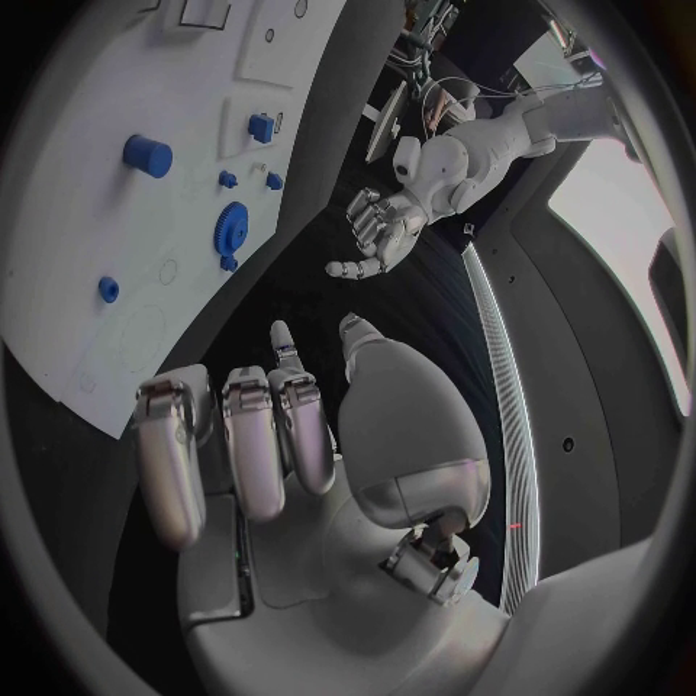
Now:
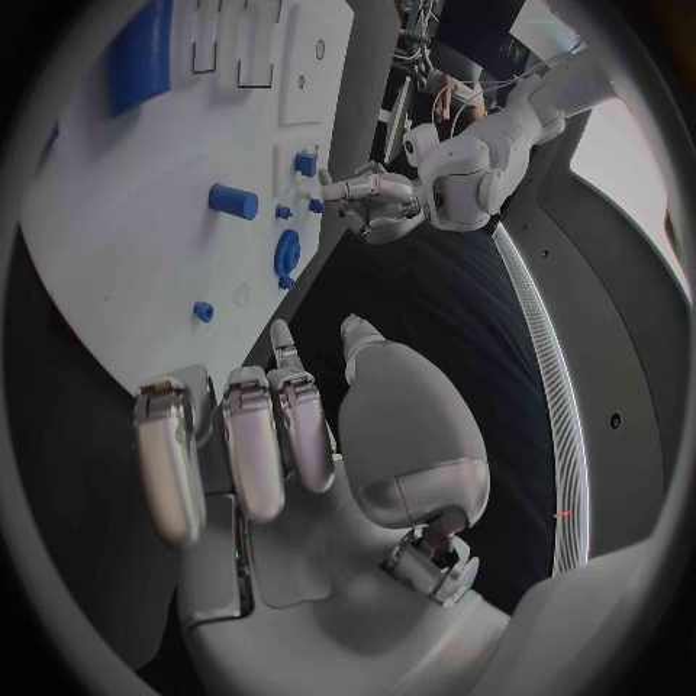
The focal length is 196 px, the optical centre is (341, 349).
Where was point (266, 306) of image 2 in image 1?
[201, 288]
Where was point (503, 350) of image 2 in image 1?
[461, 365]
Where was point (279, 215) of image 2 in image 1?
[222, 182]
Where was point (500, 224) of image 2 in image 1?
[471, 244]
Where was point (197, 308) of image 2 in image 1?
[102, 283]
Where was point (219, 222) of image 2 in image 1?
[134, 181]
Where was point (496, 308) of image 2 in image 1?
[458, 323]
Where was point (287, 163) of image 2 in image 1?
[239, 123]
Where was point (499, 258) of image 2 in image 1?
[466, 277]
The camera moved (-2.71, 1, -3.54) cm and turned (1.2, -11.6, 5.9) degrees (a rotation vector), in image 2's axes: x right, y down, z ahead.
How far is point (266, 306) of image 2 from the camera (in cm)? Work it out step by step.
Match in image 1: (201, 288)
Lens distortion: too large to triangulate
Depth ≈ 28.4 cm
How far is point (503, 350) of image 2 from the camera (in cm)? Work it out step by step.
Match in image 1: (461, 365)
Lens distortion: too large to triangulate
Depth ≈ 111.1 cm
